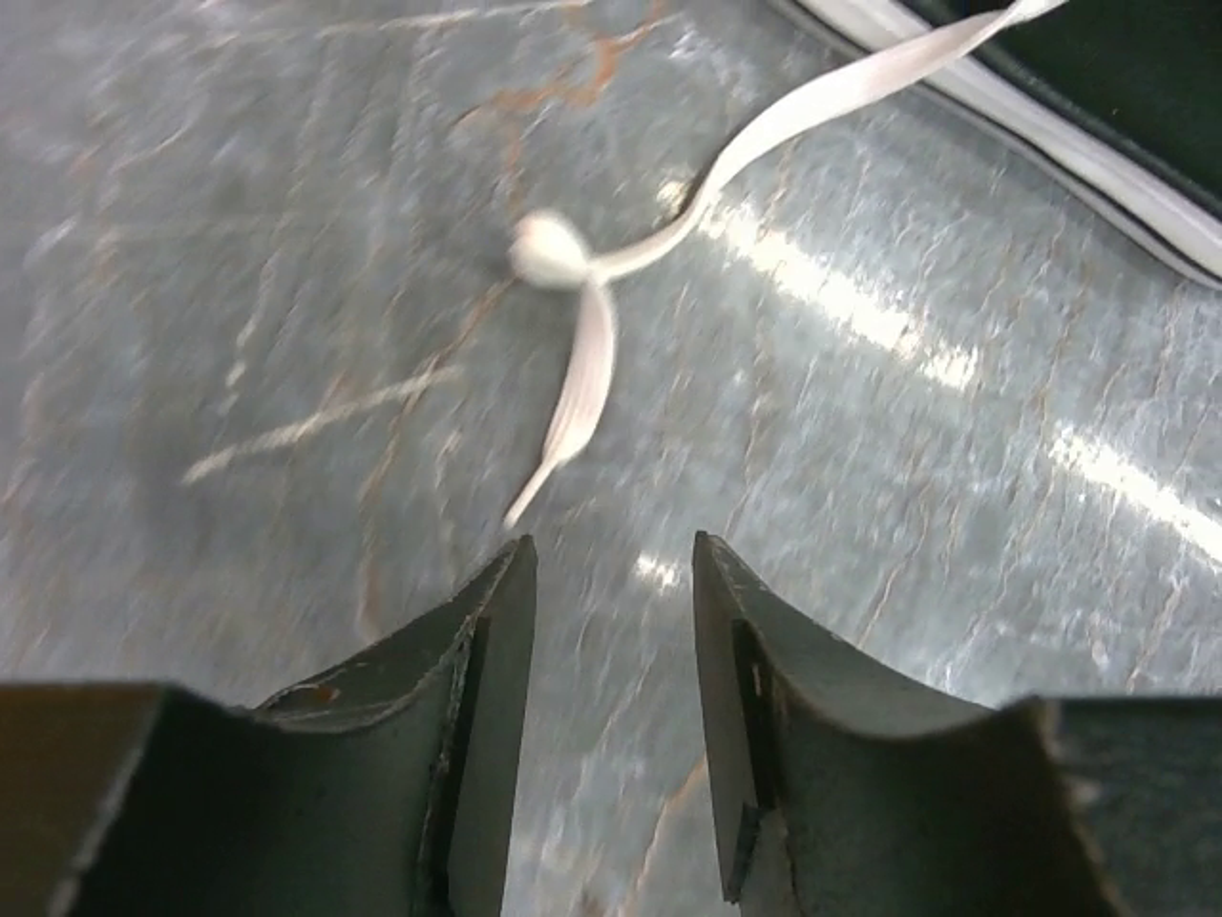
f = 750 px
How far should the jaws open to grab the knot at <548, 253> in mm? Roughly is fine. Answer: 18
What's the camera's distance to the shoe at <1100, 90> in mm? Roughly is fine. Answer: 161
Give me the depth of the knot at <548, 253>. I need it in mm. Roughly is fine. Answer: 177
